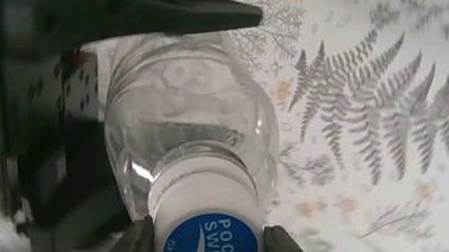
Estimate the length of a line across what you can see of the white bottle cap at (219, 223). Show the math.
Actual size ≈ 2.9 cm
Opposite edges: (155, 231), (262, 218)
Apparent size = √((262 - 155)² + (231 - 218)²) = 108 px
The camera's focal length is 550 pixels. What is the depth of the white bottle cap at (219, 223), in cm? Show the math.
Distance = focal length · actual size / apparent size = 550 · 2.9 / 108 = 14.8 cm
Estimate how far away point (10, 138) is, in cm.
19.4
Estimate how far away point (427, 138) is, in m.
0.348
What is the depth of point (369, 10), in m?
0.378
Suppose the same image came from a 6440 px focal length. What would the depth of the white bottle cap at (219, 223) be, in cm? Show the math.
Distance = focal length · actual size / apparent size = 6440 · 2.9 / 108 = 172.9 cm
